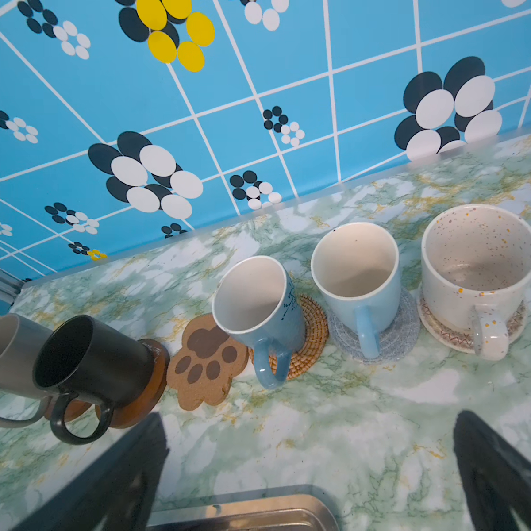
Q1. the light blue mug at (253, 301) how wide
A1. 6.7cm

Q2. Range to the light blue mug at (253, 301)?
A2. 34.3cm

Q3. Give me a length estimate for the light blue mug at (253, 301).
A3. 11.3cm

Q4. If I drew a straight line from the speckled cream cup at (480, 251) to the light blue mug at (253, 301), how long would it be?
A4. 25.2cm

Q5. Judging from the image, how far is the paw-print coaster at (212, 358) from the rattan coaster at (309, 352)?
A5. 13.5cm

